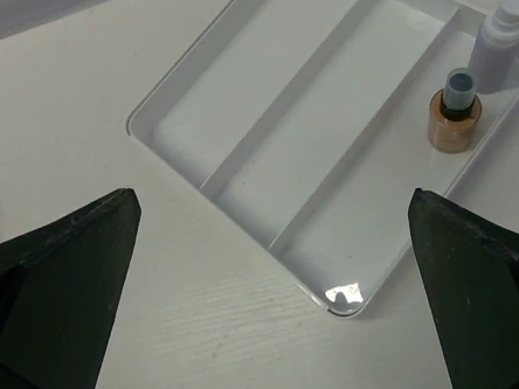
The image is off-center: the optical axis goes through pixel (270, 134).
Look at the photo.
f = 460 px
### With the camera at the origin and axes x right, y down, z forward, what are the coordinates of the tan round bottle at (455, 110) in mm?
(129, -17, 321)

